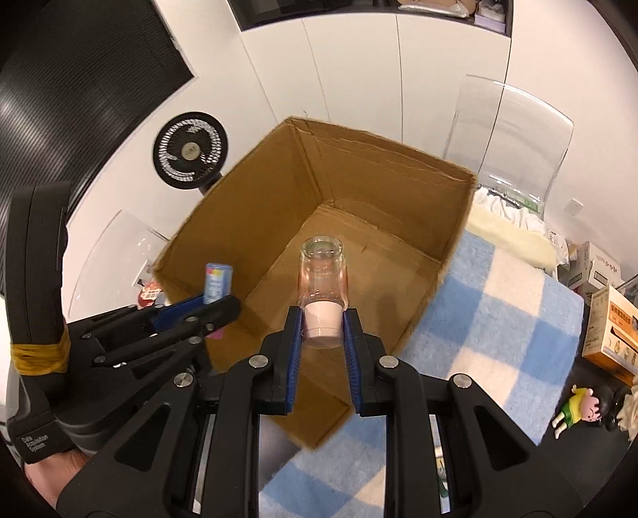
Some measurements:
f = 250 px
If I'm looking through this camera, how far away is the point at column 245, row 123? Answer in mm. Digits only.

1302

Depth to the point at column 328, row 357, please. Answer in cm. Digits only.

35.5

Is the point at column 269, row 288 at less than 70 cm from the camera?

yep

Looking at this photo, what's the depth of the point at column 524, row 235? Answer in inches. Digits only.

24.5

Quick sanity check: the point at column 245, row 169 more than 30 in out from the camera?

nope

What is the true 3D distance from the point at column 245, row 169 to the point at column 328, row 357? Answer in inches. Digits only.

11.9

